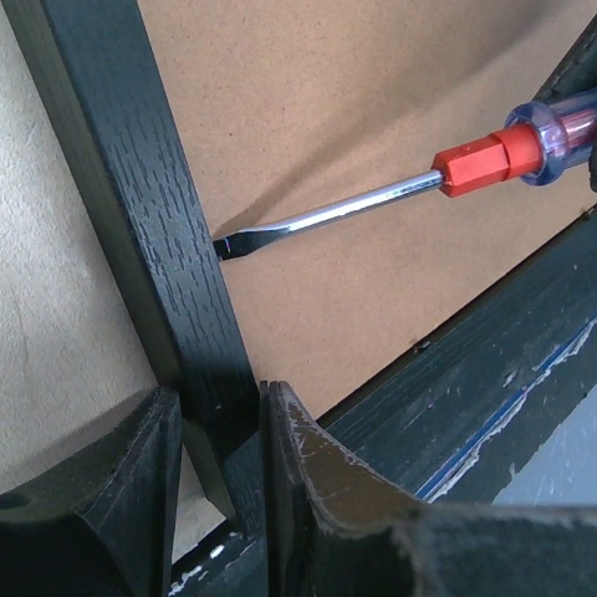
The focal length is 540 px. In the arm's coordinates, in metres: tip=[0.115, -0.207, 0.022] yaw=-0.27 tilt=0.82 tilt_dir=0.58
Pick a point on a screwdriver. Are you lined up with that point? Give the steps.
Screwdriver: at (545, 137)
Where the gripper would land if lowered straight down: (223, 394)
Gap right in the picture ≈ 0.058 m
Gap up in the picture ≈ 0.069 m
Picture right, in the arm's axes = (cos(yaw), sin(yaw)) = (cos(-0.27), sin(-0.27)) = (0.964, -0.267)
Picture up, in the arm's axes = (-sin(yaw), cos(yaw)) = (0.267, 0.964)
Move = gap right × picture right + gap up × picture up = 0.058 × (0.964, -0.267) + 0.069 × (0.267, 0.964) = (0.074, 0.051) m
New position = tip + move = (0.115, -0.207) + (0.074, 0.051) = (0.189, -0.156) m
Length of the move = √(0.074² + 0.051²) = 0.090 m
Lined up (within 0.02 m)? 0.090 ≥ 0.02, so no
